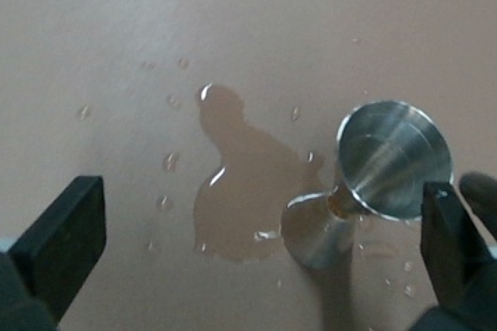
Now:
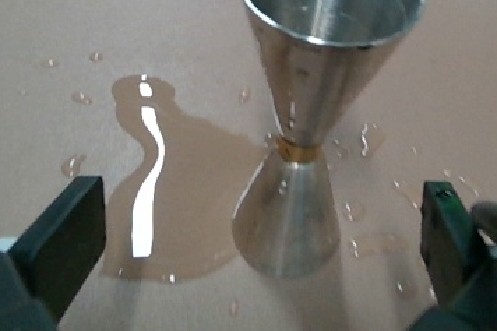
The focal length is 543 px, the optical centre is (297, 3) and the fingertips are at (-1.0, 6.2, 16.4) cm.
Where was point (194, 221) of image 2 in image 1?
[254, 216]
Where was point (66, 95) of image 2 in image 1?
[162, 97]
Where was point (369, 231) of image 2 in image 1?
[374, 238]
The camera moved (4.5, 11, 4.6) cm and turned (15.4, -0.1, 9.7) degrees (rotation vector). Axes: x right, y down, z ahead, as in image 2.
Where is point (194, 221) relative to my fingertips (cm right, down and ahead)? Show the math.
In image 1: (254, 216)
Lens distortion: small
Corrected for the turn = (254, 216) rotated by (-15.4, 0.1, -9.7) degrees = (304, 414)
Disparity in y = 414 − 221 = 193 px
Pixels from centre = 414 − 3 = 411 px
Depth = (focal length × move down − pixels from centre × move ahead) ÷ disparity = (543 × 11 − 411 × 4.6) ÷ 193 = (5973 − 1890.6) ÷ 193 = 4082.4 ÷ 193 = 21.2 cm
Right of the camera = (x − centre x) × depth ÷ focal length = (194 − 297) × 21.2 ÷ 543 = -4.0 cm
Down from the camera = (y − centre y) × depth ÷ focal length = (221 − 3) × 21.2 ÷ 543 = 8.5 cm
Offset = (right, down, depth) − fingertips = (-4.0, 8.5, 21.2) − (-1.0, 6.2, 16.4) = (-3.0, 2.3, 4.8) cm
Would the fingertips close on that exact spot? no
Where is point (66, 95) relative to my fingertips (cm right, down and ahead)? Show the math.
In image 1: (162, 97)
Lens distortion: small
Corrected for the turn = (162, 97) rotated by (-15.4, 0.1, -9.7) degrees = (183, 282)
Disparity in y = 282 − 95 = 187 px
Pixels from centre = 282 − 3 = 279 px
Depth = (focal length × move down − pixels from centre × move ahead) ÷ disparity = (543 × 11 − 279 × 4.6) ÷ 187 = (5973 − 1283.4) ÷ 187 = 4689.6 ÷ 187 = 25.1 cm
Right of the camera = (x − centre x) × depth ÷ focal length = (66 − 297) × 25.1 ÷ 543 = -10.7 cm
Down from the camera = (y − centre y) × depth ÷ focal length = (95 − 3) × 25.1 ÷ 543 = 4.3 cm
Offset = (right, down, depth) − fingertips = (-10.7, 4.3, 25.1) − (-1.0, 6.2, 16.4) = (-9.7, -1.9, 8.7) cm
Would the fingertips close on that exact spot? no
